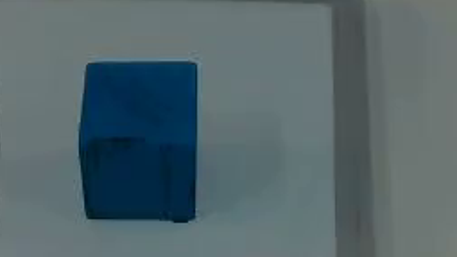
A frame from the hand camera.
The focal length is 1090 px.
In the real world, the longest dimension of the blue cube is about 6.9cm.
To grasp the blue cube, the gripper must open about 4.9cm.
